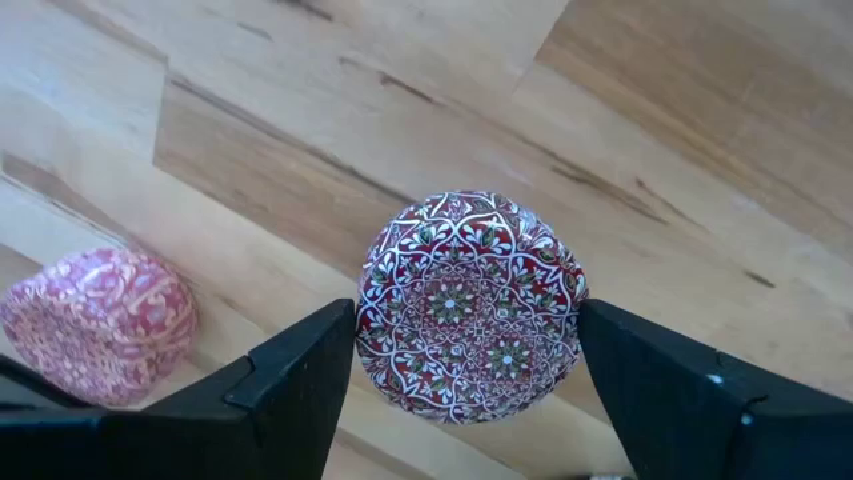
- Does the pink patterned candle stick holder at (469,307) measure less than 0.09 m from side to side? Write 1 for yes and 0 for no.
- 1
